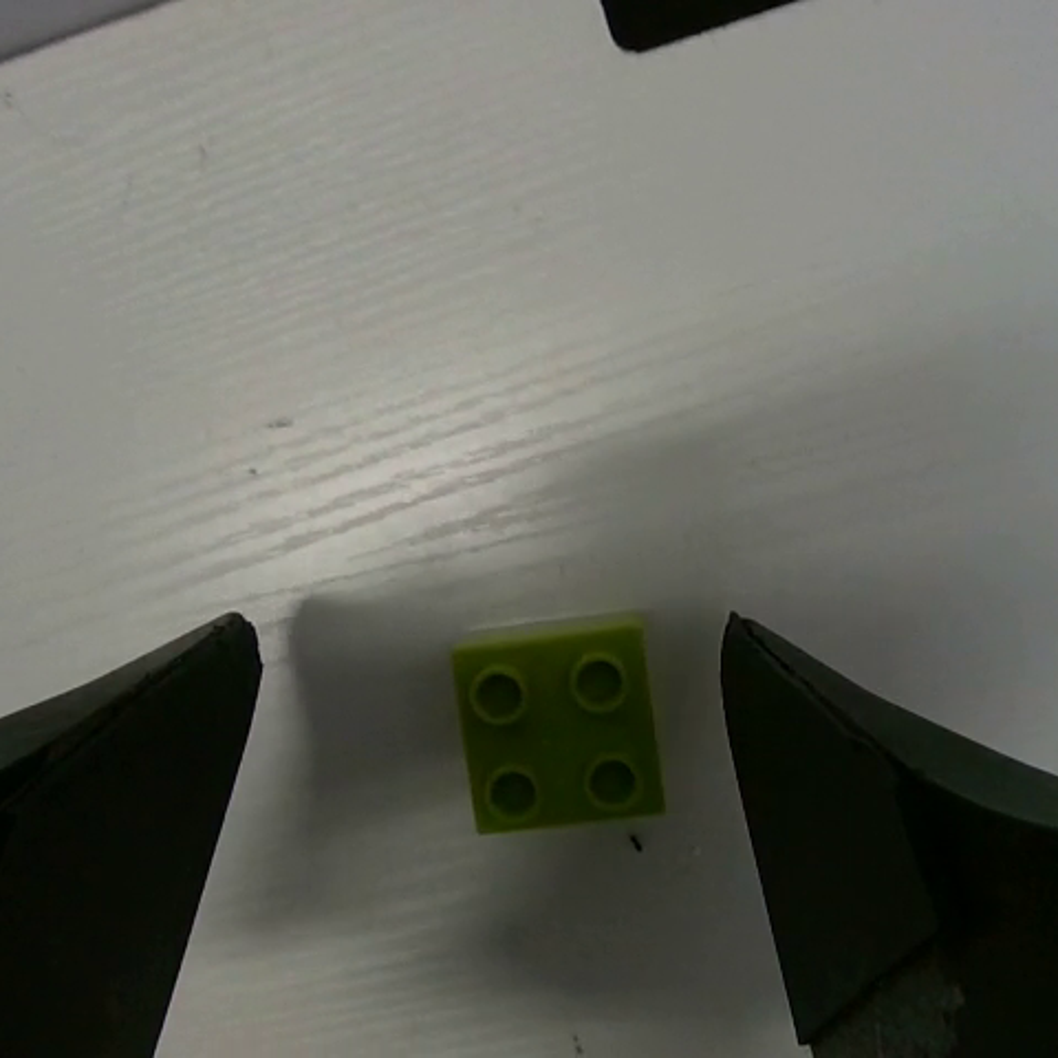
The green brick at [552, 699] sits 5.5 in from the camera.
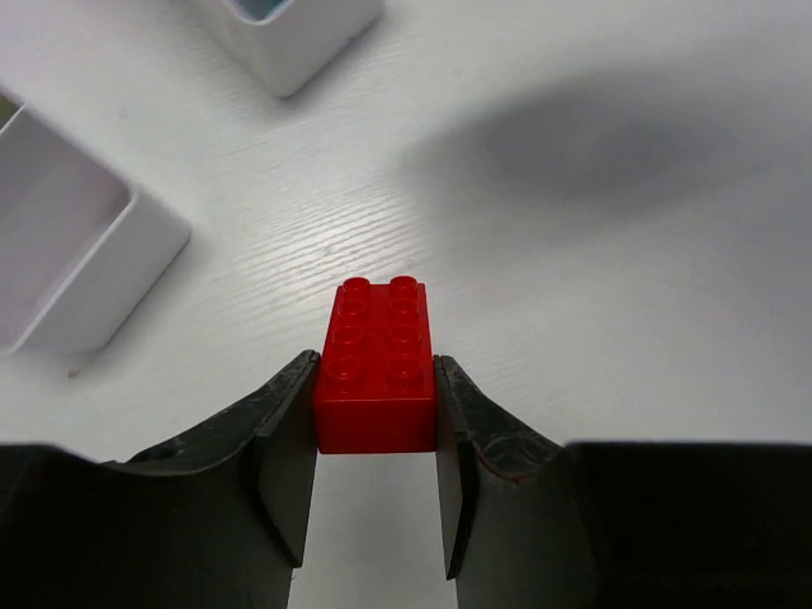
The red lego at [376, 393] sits 5.0 in from the camera.
